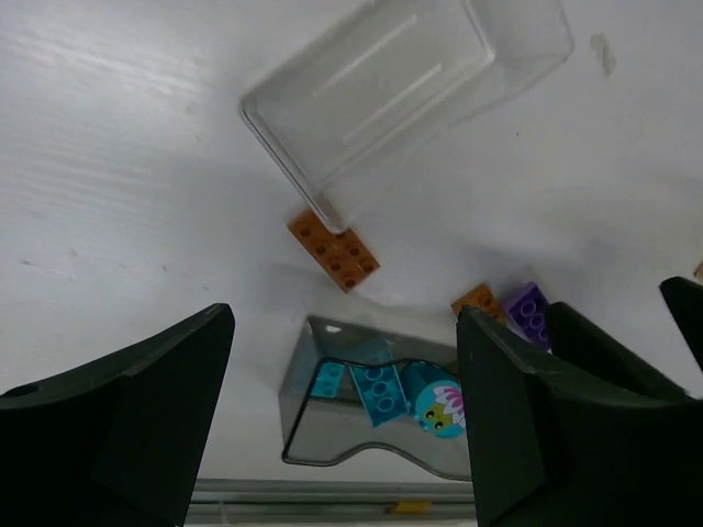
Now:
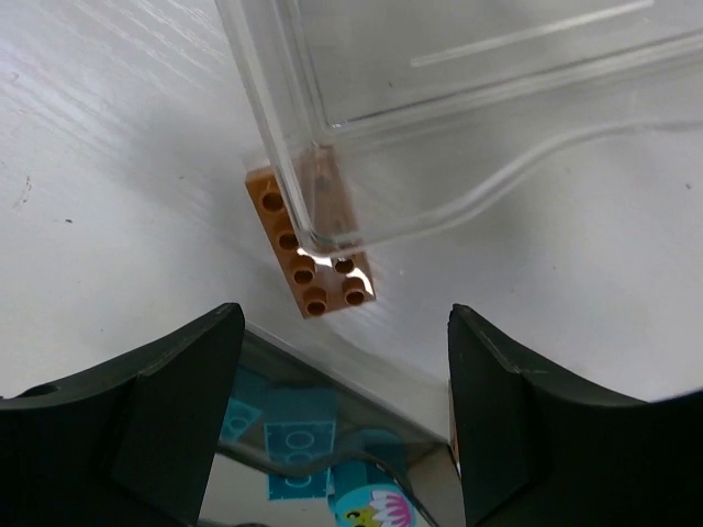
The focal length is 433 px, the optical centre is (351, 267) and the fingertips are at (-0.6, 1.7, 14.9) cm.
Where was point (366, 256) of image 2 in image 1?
[363, 243]
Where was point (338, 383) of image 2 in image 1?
[385, 333]
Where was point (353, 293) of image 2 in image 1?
[365, 266]
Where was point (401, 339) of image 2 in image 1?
[407, 287]
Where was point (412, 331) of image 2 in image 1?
[411, 278]
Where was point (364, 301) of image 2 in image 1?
[374, 269]
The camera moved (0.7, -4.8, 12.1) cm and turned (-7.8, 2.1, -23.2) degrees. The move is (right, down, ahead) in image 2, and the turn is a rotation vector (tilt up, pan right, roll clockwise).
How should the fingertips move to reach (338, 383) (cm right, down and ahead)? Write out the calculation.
In image 1: (385, 333)
Lens distortion: small
Without the rotation = (385, 333) rotated by (7.8, -2.1, 23.2) degrees = (353, 280)
Shift in y = 280 − 383 = -103 px
Pixels from centre = 280 − 267 = 13 px
Depth = (focal length × move down − pixels from centre × move ahead) / shift = (433 × (-4.8) − 13 × 12.1) / (-103) = (-2078.4 − 157.3) / (-103) = -2235.7 / (-103) = 21.7 cm
Right of the camera = (x − centre x) × depth / focal length = (338 − 351) × 21.7 / 433 = -0.7 cm
Down from the camera = (y − centre y) × depth / focal length = (383 − 267) × 21.7 / 433 = 5.8 cm
From the fingertips = (right, down, depth) − fingertips = (-0.7, 5.8, 21.7) − (-0.6, 1.7, 14.9) = (-0.1, 4.1, 6.8) cm
Is that point where the fingertips would close? no
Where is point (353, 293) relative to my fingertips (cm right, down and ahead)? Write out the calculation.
In image 1: (365, 266)
Lens distortion: small
Without the rotation = (365, 266) rotated by (7.8, -2.1, 23.2) degrees = (361, 211)
Shift in y = 211 − 293 = -82 px
Pixels from centre = 211 − 267 = -56 px
Depth = (focal length × move down − pixels from centre × move ahead) / shift = (433 × (-4.8) − (-56) × 12.1) / (-82) = (-2078.4 − (-677.6)) / (-82) = -1400.8 / (-82) = 17.1 cm
Right of the camera = (x − centre x) × depth / focal length = (353 − 351) × 17.1 / 433 = 0.1 cm
Down from the camera = (y − centre y) × depth / focal length = (293 − 267) × 17.1 / 433 = 1.0 cm
From the fingertips = (right, down, depth) − fingertips = (0.1, 1.0, 17.1) − (-0.6, 1.7, 14.9) = (0.7, -0.7, 2.2) cm
Is that point where the fingertips would close? no
